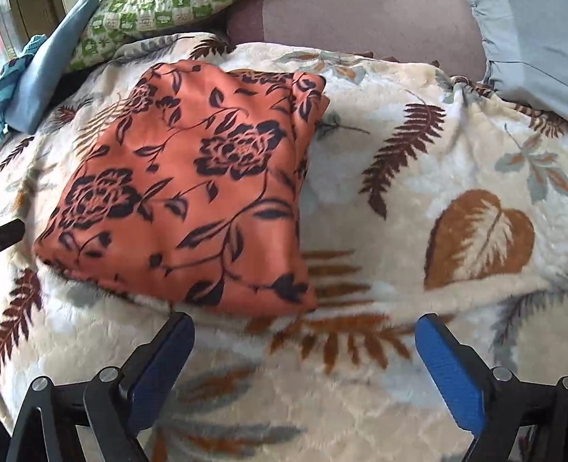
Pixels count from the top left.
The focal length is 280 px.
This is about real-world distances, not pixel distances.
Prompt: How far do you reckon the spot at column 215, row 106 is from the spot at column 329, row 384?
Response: Around 252 millimeters.

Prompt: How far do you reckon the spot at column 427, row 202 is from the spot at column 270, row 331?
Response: Around 187 millimeters.

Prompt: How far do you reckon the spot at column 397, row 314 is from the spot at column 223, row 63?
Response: Around 456 millimeters.

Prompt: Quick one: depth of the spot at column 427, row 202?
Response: Around 245 millimeters.

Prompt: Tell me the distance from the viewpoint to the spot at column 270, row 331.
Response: Around 177 millimeters.

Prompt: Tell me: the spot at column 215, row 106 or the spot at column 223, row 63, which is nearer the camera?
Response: The spot at column 215, row 106.

